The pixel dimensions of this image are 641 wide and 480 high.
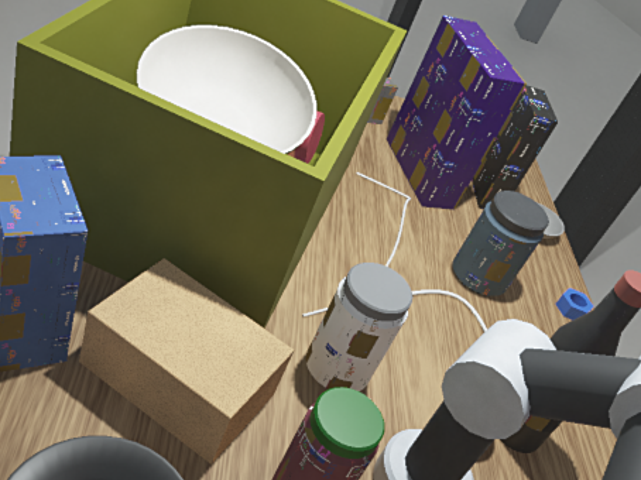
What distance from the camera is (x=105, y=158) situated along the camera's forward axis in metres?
0.693

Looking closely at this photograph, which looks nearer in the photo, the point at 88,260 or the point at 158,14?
the point at 88,260

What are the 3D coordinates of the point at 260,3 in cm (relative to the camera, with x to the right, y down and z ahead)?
(-8.0, -31.4, 97.4)

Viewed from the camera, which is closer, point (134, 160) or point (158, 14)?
point (134, 160)

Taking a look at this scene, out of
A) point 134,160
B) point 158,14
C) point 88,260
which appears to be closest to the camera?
point 134,160

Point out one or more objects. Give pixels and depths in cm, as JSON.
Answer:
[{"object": "box", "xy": [452, 112], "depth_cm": 100.9}]

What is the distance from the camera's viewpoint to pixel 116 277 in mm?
777

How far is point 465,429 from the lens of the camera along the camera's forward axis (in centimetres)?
60.5

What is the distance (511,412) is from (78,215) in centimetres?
37.2

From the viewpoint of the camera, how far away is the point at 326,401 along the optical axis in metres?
0.583

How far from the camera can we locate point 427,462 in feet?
2.117

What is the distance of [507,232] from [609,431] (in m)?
0.255

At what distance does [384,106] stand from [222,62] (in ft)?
1.446

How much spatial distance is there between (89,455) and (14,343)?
11.8 centimetres

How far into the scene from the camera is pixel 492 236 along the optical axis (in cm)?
90.6

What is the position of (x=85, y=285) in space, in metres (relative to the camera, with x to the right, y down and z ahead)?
(-0.243, 0.047, 0.754)

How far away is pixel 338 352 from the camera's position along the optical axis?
2.362 feet

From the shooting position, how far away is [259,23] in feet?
3.248
